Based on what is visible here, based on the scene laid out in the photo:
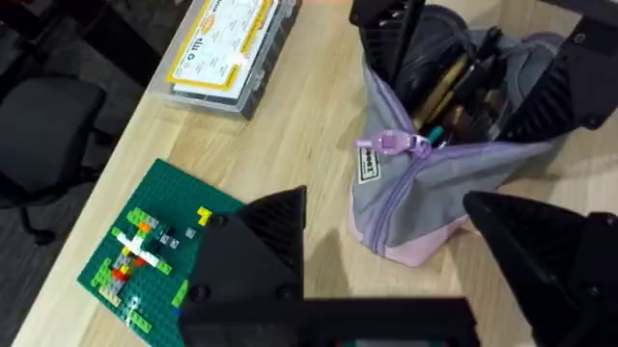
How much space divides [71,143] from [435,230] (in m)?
1.209

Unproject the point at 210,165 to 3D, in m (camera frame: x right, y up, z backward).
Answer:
(-0.110, 0.013, -0.400)

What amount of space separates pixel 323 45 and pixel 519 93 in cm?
21.8

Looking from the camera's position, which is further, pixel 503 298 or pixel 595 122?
pixel 503 298

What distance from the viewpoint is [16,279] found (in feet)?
4.856

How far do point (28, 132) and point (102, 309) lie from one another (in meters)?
1.153

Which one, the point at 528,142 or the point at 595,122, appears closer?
the point at 595,122

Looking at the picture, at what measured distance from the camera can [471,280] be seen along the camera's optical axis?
0.917 ft

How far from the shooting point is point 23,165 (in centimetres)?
114.5

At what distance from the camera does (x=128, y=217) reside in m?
0.375

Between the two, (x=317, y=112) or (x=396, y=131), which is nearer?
(x=396, y=131)

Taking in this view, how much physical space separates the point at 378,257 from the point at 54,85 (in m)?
1.423

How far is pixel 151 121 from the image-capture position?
0.457 m

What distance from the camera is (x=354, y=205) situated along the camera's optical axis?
0.947 feet

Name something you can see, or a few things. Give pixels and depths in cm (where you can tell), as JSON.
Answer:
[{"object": "clear plastic box", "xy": [227, 43]}, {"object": "bag", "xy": [435, 193], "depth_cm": 25.8}, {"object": "green baseplate", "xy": [154, 240], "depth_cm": 35.7}]

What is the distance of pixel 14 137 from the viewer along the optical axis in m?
1.215

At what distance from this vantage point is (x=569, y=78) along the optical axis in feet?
0.663

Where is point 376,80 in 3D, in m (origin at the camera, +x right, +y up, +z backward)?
(0.056, 0.078, -0.282)
